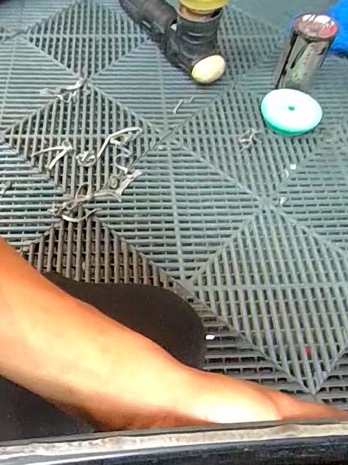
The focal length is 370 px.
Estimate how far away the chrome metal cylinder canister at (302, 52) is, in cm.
66.0
